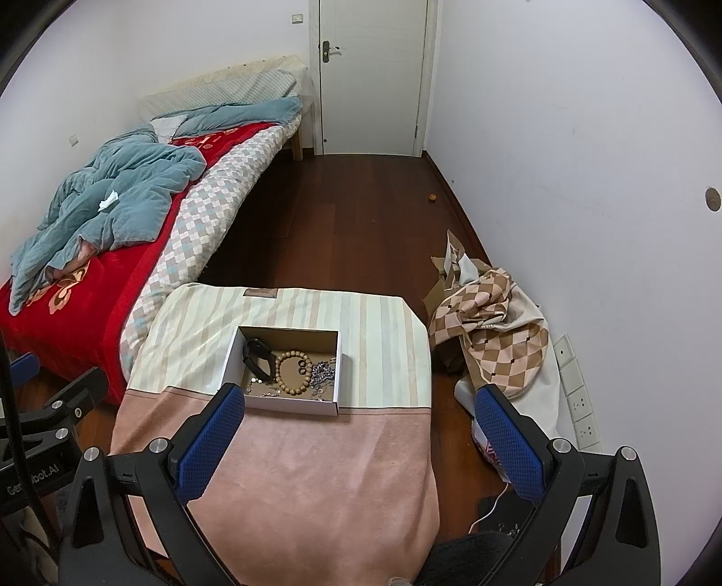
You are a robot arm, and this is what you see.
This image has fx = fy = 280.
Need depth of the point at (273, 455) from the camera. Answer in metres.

Around 0.369 metres.

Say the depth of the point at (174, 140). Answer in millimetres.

Around 1412 millimetres.

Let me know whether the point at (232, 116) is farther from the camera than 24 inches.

Yep.

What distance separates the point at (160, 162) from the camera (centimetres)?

Around 77.0 centimetres.

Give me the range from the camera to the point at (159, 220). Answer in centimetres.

Around 64.2 centimetres.

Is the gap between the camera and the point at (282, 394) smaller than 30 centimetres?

Nope.

